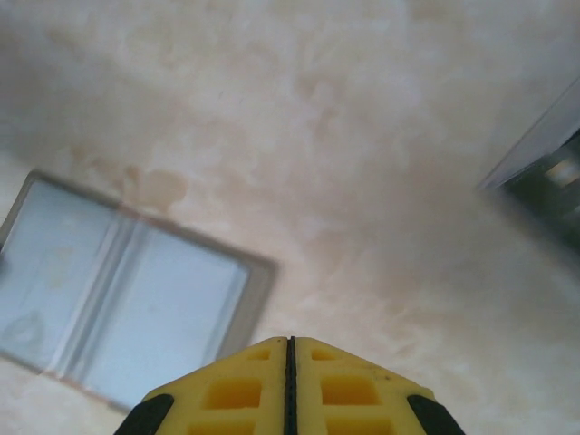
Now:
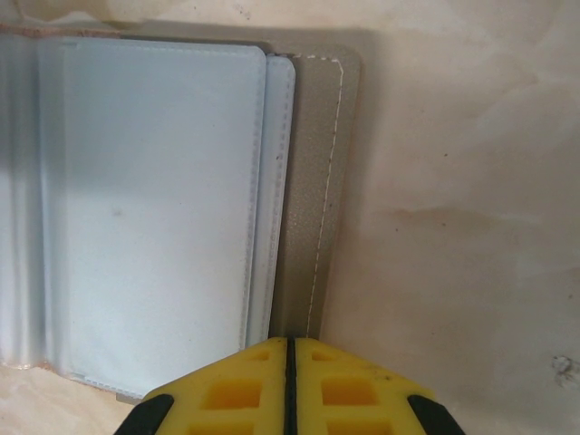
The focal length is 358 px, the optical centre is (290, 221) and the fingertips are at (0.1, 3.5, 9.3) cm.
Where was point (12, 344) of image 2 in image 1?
[57, 362]
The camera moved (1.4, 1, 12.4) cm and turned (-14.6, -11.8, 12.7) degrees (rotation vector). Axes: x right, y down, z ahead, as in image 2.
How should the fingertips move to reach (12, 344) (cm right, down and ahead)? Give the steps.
Same point in image 1: (57, 362)
Lens distortion: small
Without the rotation = (57, 362) rotated by (14.6, 11.8, -12.7) degrees = (183, 289)
Disparity in x = 183 - 12 = 171 px
Pixels from centre = 183 - 290 = -107 px
Depth = (focal length · move right - pixels from centre · move ahead) / disparity = (358 · 1.4 - (-107) · 12.4) / 171 = (501.2 - (-1326.8)) / 171 = 1828 / 171 = 10.7 cm
Right of the camera = (x - centre x) · depth / focal length = (12 - 290) · 10.7 / 358 = -8.3 cm
Down from the camera = (y - centre y) · depth / focal length = (344 - 221) · 10.7 / 358 = 3.7 cm
From the fingertips = (right, down, depth) - fingertips = (-8.3, 3.7, 10.7) - (0.1, 3.5, 9.3) = (-8.4, 0.2, 1.4) cm
Between the fingers? no
